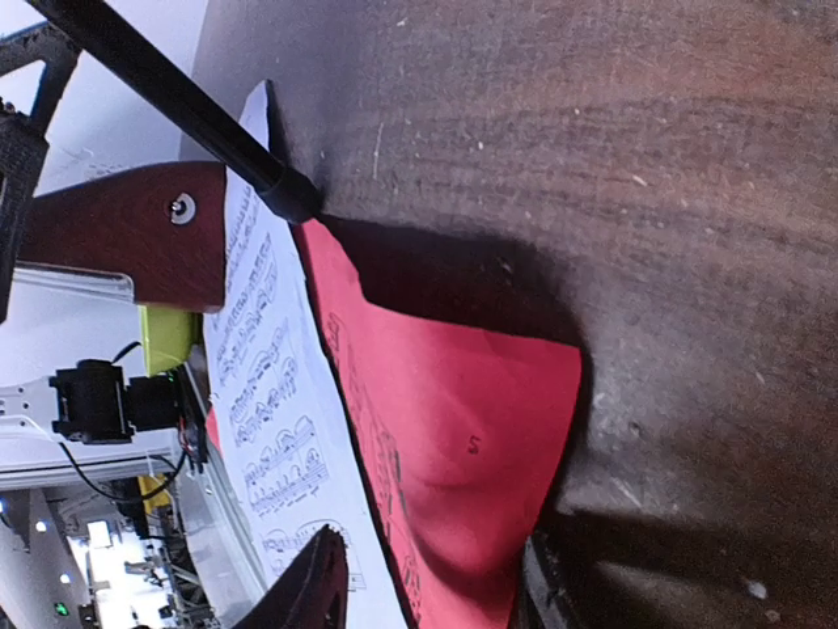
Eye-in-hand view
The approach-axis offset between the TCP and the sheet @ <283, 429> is 4 inches.
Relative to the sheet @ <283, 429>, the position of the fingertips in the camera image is lower.
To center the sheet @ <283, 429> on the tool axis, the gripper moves 3 inches to the left and 2 inches down.
